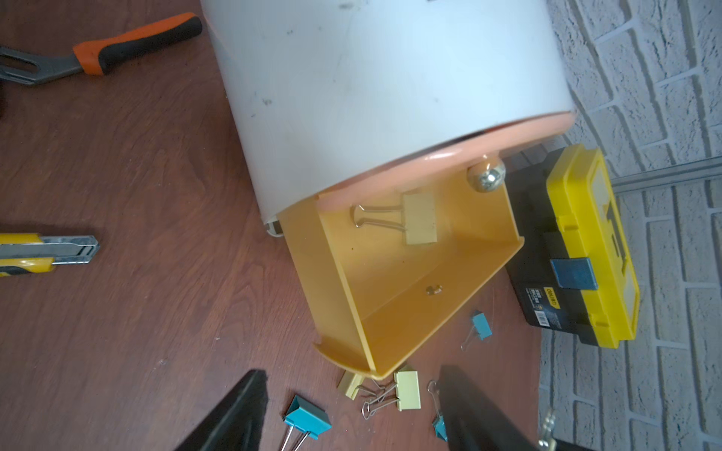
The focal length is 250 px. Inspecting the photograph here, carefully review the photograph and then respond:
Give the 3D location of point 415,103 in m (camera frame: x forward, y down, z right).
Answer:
(0.103, -0.048, 0.024)

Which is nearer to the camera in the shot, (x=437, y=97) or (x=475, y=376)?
(x=437, y=97)

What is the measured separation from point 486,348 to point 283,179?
1.790 feet

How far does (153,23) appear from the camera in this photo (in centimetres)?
23.1

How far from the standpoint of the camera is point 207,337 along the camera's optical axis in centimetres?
24.8

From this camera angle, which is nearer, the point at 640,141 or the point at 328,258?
the point at 328,258

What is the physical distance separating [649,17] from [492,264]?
0.458m

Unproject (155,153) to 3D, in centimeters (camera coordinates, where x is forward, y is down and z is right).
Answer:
(24.0, -6.8, -19.1)

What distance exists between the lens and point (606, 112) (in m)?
0.509

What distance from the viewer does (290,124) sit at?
0.408 ft

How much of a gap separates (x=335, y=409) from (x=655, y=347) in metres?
0.690

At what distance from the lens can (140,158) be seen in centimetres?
23.3

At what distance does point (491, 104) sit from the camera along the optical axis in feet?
0.347

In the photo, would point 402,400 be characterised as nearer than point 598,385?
Yes

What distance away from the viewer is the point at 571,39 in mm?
421

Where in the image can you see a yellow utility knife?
(38, 253)

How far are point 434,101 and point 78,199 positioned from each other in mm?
282

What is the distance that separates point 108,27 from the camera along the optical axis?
0.230 metres
